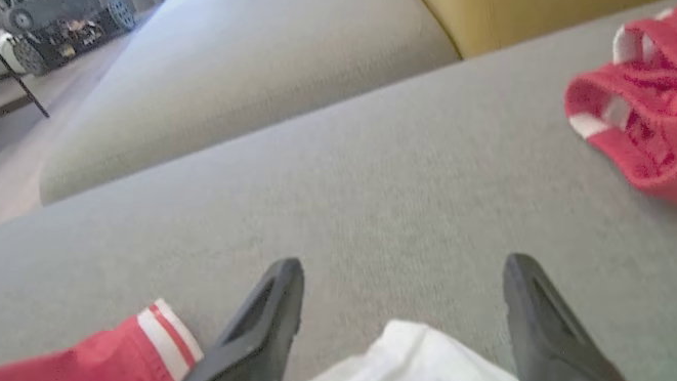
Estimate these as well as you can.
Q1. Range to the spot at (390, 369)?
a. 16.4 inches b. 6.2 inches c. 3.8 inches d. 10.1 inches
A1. b

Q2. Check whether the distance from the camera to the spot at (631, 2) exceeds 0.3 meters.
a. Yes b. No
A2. a

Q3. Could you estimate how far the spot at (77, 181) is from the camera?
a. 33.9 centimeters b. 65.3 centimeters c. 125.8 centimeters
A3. b

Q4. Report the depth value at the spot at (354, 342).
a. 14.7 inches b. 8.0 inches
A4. b

